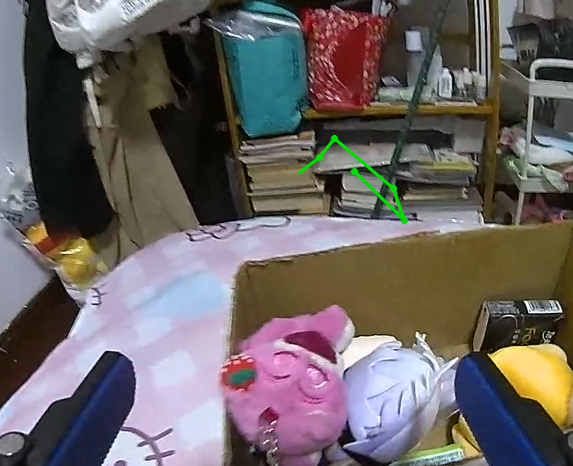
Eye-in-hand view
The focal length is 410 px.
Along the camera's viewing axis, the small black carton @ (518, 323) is 259 mm out.
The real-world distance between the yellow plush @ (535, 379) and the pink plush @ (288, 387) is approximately 168 mm.
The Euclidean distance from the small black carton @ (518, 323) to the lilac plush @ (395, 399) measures 160 mm.
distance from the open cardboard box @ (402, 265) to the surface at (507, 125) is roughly 942 mm
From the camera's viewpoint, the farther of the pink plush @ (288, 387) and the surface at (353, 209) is the surface at (353, 209).
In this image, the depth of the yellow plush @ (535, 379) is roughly 211 mm.
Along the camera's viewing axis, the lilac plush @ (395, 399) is 156 mm out.
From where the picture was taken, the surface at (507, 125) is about 978 mm away.
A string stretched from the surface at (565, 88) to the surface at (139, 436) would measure 951 mm.
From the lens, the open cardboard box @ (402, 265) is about 257 mm away.
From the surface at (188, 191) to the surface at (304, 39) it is 498 mm.
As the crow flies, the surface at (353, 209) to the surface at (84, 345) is 840 mm.
